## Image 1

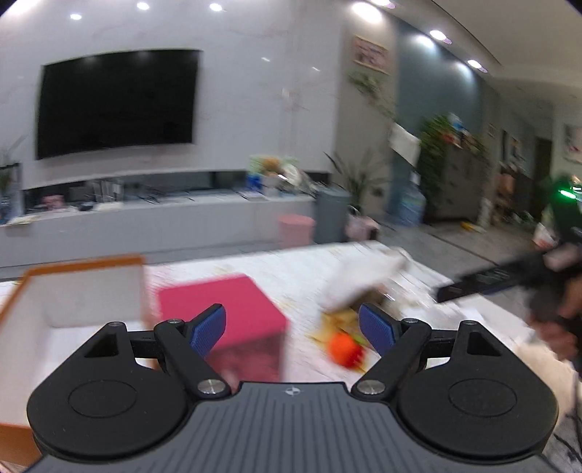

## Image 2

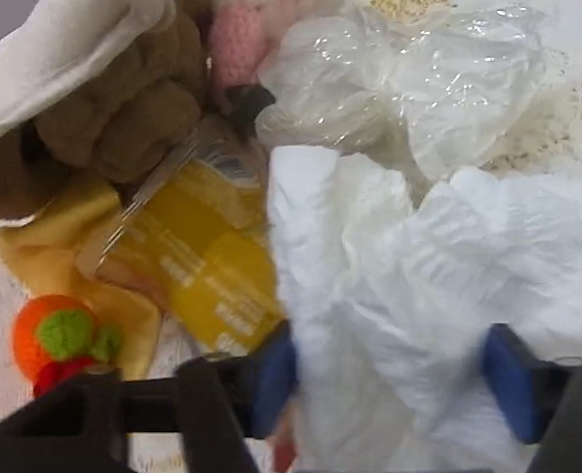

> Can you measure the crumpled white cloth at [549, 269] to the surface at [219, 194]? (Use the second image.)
approximately 0.12 m
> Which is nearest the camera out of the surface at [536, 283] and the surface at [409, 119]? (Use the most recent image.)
the surface at [536, 283]
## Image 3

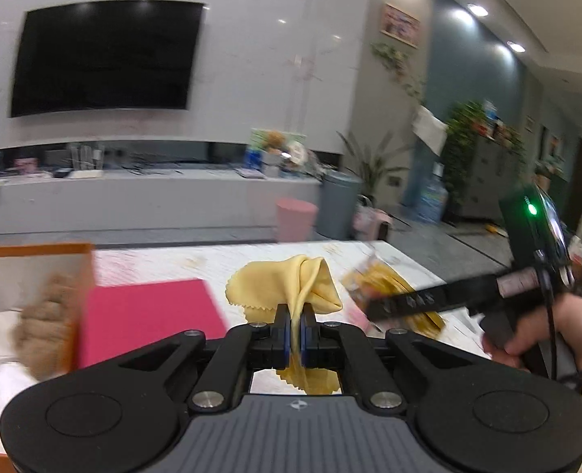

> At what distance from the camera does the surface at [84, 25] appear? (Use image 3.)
approximately 1.07 m
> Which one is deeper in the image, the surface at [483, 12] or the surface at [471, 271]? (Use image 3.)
the surface at [483, 12]
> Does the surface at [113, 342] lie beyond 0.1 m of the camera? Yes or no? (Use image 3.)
yes
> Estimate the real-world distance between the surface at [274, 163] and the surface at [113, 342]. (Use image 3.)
approximately 1.76 m
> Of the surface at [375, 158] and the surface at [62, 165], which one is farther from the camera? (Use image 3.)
the surface at [375, 158]
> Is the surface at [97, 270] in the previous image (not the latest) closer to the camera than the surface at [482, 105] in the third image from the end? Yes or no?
yes
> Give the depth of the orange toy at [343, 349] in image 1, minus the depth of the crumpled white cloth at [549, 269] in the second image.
0.21 m
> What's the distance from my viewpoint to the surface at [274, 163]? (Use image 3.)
approximately 1.86 m
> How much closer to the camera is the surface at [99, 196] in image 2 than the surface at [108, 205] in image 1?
1.23 m
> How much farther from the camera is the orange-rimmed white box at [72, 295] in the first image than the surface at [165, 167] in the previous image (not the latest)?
0.11 m
